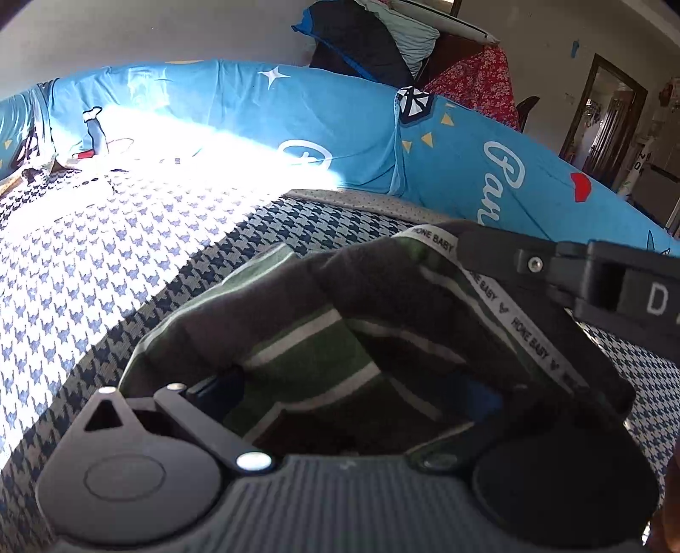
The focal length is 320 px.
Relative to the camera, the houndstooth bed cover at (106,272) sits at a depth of 23 cm.
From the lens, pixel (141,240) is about 27 cm away.
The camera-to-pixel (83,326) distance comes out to 19 cm.
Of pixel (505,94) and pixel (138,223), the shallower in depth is pixel (138,223).
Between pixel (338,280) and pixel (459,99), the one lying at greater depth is pixel (459,99).
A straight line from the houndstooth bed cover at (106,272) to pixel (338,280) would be 24 cm long.
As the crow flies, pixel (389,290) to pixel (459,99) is 125 cm.
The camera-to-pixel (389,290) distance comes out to 15 cm.
